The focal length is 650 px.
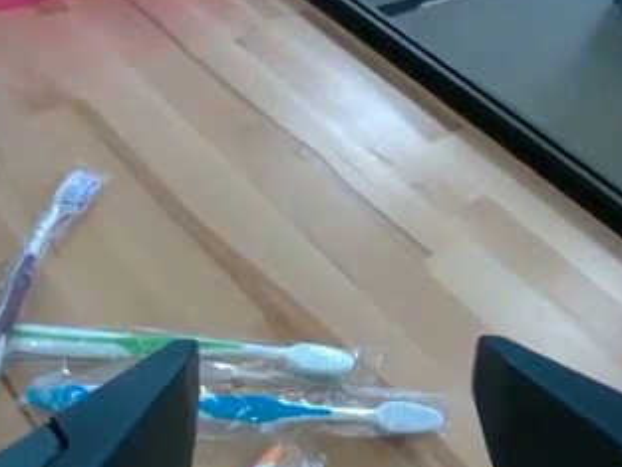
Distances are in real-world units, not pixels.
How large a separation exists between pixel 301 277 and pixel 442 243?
9.4 centimetres

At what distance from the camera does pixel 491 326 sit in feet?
1.166

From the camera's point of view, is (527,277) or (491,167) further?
(491,167)

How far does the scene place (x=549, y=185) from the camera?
17.75 inches

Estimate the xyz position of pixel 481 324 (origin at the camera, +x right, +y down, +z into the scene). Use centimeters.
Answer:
(9.3, 5.0, 35.5)

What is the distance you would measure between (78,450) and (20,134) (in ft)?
1.176

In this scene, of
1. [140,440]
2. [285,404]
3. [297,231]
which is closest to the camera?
[140,440]

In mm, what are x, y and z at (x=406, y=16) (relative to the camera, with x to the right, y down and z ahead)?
(342, -781, 2383)

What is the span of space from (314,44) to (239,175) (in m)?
0.170

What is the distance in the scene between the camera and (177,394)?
8.8 cm

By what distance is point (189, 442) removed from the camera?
0.317ft

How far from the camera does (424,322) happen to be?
348mm

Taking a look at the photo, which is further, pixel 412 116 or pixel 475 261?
pixel 412 116

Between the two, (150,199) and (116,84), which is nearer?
(150,199)

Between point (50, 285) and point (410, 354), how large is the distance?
0.603 ft

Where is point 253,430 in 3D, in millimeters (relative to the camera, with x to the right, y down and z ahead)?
(-26, 87, 281)

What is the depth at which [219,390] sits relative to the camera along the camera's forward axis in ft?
0.944

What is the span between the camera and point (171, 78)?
44.8cm

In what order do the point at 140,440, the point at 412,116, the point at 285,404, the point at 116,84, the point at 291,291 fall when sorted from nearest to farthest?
the point at 140,440 → the point at 285,404 → the point at 291,291 → the point at 116,84 → the point at 412,116

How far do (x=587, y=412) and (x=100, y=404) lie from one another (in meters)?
0.059

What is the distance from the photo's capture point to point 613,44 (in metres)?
2.551

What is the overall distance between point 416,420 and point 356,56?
31.3 centimetres

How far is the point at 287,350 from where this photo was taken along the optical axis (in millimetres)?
302
